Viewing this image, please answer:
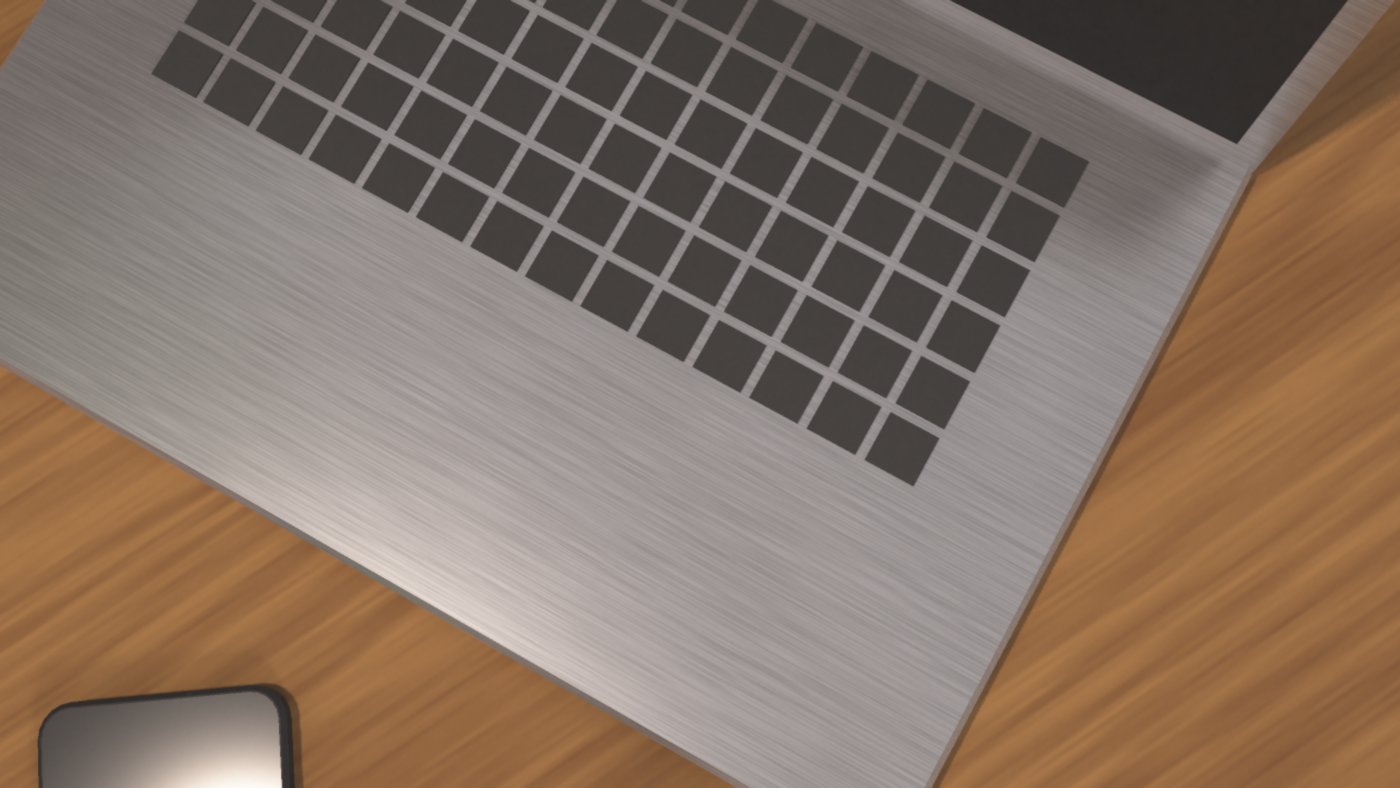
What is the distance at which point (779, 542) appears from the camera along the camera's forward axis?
19.36 inches

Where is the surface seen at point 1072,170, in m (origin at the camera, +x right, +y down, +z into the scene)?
(0.111, -0.066, 0.508)

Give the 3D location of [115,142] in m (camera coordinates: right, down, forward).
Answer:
(-0.178, -0.077, 0.521)

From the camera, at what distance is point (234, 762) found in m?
0.489

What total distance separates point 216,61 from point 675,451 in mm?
186

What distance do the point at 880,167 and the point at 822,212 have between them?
22mm

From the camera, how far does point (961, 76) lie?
51.6cm

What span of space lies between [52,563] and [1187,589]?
0.335 metres

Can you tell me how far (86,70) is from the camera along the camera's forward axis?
526 millimetres

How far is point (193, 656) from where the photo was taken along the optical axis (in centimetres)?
50.4

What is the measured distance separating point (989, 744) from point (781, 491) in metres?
0.094

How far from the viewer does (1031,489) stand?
1.614 ft

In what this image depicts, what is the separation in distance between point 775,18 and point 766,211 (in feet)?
0.200

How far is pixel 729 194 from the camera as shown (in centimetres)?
51.0

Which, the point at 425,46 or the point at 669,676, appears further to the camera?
the point at 425,46

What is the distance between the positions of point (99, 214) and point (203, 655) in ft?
0.448

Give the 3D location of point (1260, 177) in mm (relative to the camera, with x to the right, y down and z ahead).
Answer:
(170, -66, 519)

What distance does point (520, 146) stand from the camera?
516 millimetres

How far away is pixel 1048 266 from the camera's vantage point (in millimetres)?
504

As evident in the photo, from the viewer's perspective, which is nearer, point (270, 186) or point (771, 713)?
point (771, 713)
